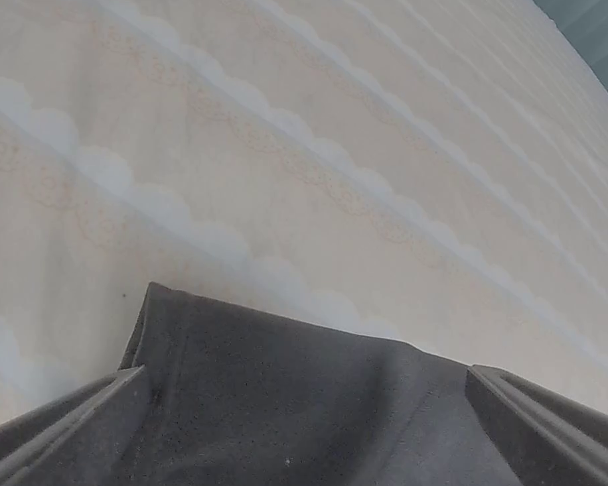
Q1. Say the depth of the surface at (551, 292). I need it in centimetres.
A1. I'd say 24.5cm.

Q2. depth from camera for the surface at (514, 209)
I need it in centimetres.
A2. Looks like 25.3cm.

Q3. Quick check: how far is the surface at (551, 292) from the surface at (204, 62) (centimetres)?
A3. Approximately 30.1cm.

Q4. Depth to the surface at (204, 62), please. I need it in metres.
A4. 0.162m.

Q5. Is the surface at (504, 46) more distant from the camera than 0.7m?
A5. no

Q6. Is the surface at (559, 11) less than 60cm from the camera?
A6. no

